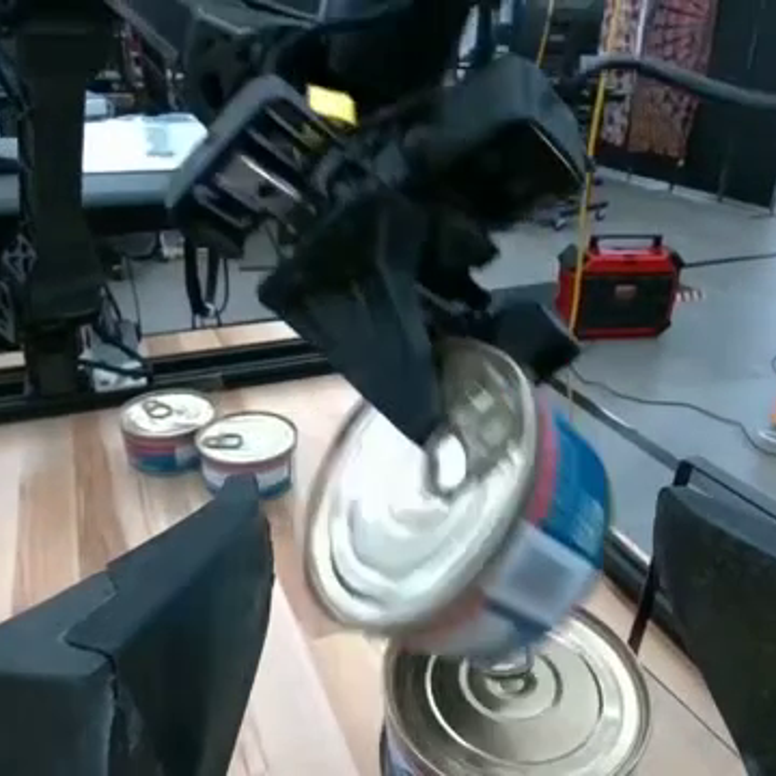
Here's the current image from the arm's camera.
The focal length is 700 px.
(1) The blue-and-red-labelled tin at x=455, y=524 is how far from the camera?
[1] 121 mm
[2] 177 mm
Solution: [2]
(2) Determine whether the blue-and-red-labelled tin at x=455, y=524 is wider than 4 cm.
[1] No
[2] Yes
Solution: [2]
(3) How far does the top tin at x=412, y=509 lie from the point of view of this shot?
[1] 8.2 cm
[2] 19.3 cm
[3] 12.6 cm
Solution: [2]
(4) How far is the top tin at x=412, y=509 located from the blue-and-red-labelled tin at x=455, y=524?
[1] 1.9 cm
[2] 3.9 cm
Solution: [1]
